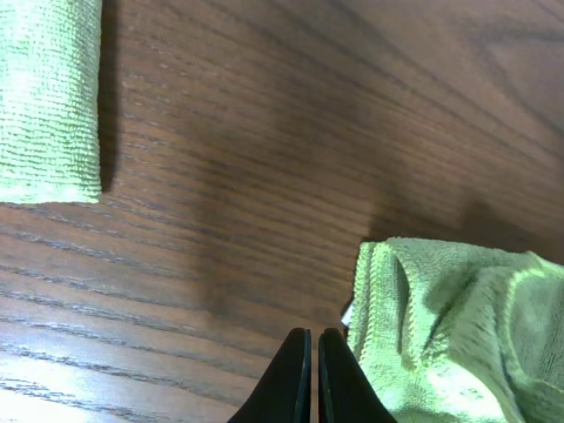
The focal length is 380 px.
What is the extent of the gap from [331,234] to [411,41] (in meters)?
0.115

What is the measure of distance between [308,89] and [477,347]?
5.30 inches

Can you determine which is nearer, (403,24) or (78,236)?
(78,236)

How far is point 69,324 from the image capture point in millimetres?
154

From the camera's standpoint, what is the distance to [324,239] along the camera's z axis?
7.25 inches

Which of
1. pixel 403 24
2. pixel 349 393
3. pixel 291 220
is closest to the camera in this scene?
pixel 349 393

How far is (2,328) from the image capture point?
148 mm

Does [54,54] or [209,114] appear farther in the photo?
[209,114]

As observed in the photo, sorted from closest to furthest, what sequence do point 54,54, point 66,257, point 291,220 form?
point 54,54, point 66,257, point 291,220

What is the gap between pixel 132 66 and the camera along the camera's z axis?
0.163 meters

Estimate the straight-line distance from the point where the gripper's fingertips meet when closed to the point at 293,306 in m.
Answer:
0.085

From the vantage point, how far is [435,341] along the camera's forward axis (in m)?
0.148

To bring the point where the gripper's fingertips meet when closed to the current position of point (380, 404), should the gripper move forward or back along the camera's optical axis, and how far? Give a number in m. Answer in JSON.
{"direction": "back", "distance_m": 0.037}

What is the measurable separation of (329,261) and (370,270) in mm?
20

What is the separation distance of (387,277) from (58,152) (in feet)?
0.448

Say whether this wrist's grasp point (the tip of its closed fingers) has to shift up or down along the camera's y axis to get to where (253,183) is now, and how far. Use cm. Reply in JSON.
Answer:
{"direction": "up", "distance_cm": 4.6}

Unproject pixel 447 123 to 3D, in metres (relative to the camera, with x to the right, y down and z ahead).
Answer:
(0.093, -0.049, 0.207)

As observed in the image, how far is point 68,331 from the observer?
154mm

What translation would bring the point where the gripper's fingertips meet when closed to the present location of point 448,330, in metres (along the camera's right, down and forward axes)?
(0.060, 0.014, 0.052)

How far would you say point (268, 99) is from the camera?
17.9 cm

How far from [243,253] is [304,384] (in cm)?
10.3

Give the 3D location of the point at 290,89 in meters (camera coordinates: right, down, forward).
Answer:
(0.005, -0.058, 0.182)

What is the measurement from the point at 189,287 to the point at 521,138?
20.9 cm

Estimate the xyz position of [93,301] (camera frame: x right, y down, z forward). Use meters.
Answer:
(-0.074, 0.036, 0.157)

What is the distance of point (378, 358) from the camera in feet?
0.530

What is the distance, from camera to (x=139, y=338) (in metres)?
0.161
